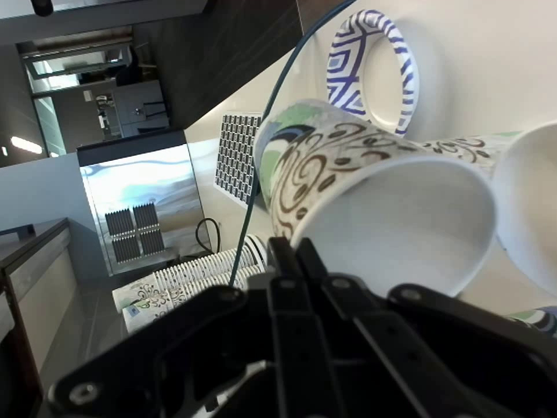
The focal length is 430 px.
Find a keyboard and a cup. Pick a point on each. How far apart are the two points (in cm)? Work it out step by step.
Keyboard: pixel (234, 166), depth ≈ 103.6 cm
Cup: pixel (539, 170), depth ≈ 22.0 cm
Difference across the image ≈ 15.1 cm
Depth difference = 103.6 - 22.0 = 81.6 cm
Straight-line distance = sqrt(difference across the image^2 + depth difference^2) = sqrt(15.1^2 + 81.6^2) = 83.0 cm
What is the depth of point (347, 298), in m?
0.120
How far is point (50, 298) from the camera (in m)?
1.583
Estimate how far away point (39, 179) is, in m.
2.193
